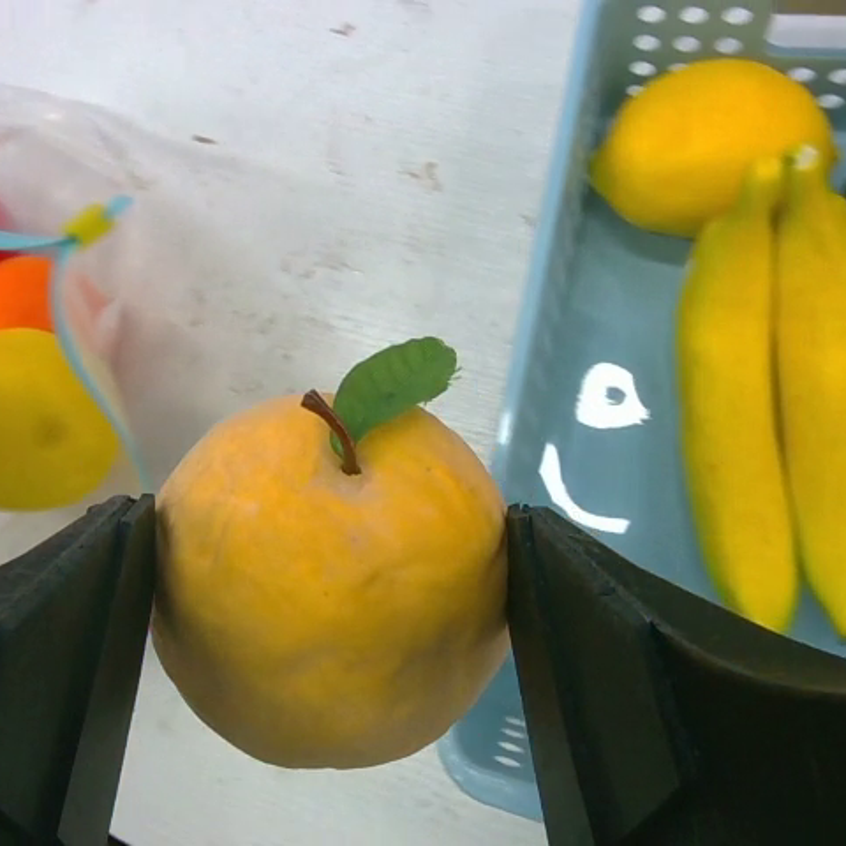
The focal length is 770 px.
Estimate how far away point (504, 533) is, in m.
0.143
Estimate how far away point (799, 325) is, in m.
0.279
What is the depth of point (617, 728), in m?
0.091
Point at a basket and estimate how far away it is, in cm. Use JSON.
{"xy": [591, 362], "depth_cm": 33.6}
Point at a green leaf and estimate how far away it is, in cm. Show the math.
Position in the image: (404, 374)
Endpoints: (379, 353), (410, 408)
Size in the image = sqrt((410 - 379)^2 + (408 - 353)^2) = 63 px
True size: about 1.2 cm
Depth = focal length * true size / size in the image = 770 * 1.2 / 63 = 14.7 cm
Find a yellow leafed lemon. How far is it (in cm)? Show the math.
Position in the image: (727, 113)
Endpoints: (668, 74), (735, 199)
Size in the image = sqrt((735 - 668)^2 + (199 - 74)^2) = 142 px
True size: about 5.5 cm
Depth = focal length * true size / size in the image = 770 * 5.5 / 142 = 29.8 cm
